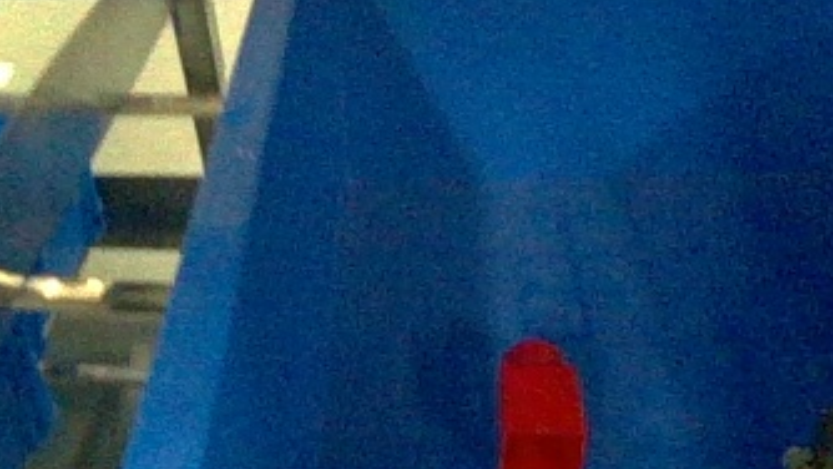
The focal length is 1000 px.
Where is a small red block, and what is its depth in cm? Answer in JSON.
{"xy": [542, 415], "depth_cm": 39.5}
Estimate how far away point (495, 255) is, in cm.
52.4
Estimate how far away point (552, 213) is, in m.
0.55
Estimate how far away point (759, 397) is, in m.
0.44
